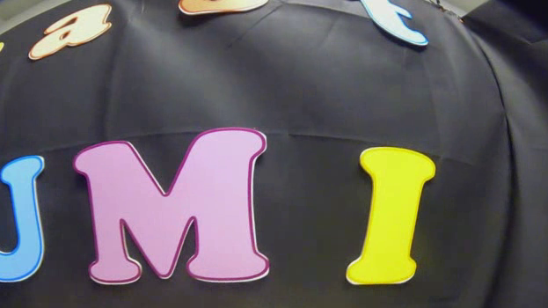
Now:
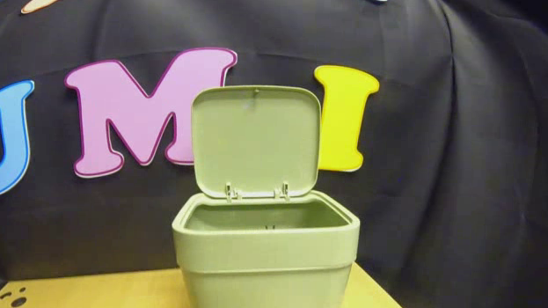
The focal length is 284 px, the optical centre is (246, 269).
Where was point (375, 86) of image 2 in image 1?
[430, 171]
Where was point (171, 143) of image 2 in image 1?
[192, 254]
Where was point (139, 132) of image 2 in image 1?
[156, 239]
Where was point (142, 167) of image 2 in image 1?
[161, 280]
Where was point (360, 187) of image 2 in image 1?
[407, 295]
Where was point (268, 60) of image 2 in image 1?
[304, 143]
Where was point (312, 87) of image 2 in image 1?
[356, 177]
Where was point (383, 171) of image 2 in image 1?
[434, 271]
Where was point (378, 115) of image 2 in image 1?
[432, 205]
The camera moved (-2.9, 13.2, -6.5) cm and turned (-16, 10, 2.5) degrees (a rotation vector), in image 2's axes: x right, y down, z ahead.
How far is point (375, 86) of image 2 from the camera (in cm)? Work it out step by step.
Same point in image 1: (430, 171)
Lens distortion: too large to triangulate
Estimated depth ≈ 46.9 cm
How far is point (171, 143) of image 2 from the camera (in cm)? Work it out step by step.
Same point in image 1: (192, 254)
Lens distortion: too large to triangulate
Estimated depth ≈ 51.5 cm
